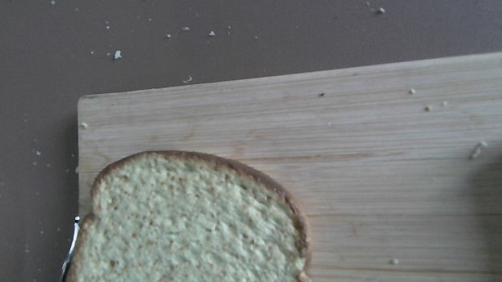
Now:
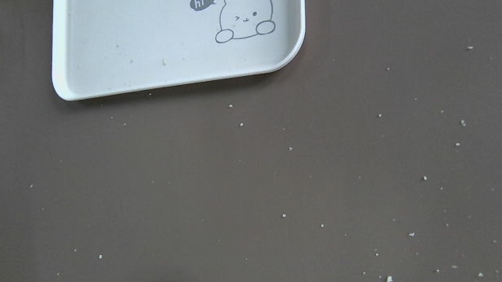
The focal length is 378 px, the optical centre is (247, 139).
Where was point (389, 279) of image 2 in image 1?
[118, 54]
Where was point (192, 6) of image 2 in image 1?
out of view
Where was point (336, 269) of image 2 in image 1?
[62, 52]
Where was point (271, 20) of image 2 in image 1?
out of view
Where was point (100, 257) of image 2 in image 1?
out of view
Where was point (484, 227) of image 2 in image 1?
out of view
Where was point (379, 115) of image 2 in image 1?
out of view
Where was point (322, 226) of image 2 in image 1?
[53, 2]
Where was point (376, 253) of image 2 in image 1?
[107, 26]
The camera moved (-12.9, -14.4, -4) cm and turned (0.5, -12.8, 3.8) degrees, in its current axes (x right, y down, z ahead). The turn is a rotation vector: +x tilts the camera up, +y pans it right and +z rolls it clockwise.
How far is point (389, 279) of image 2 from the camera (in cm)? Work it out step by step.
Match in image 1: (118, 54)
Lens distortion: small
With the camera's turn undone = (118, 54) rotated by (-0.5, 12.8, -3.8) degrees = (202, 67)
Parallax in y = 67 − 279 = -212 px
Pixels from centre = 67 − 139 = -72 px
Depth = (focal length × move down − pixels from centre × move ahead) / parallax = (378 × (-14.4) − (-72) × (-4)) / (-212) = (-5443.2 − 288) / (-212) = -5731.2 / (-212) = 27.0 cm
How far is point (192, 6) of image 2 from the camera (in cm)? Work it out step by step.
Match in image 1: out of view, so can't triangulate
Depth by eye ≈ 36.4 cm
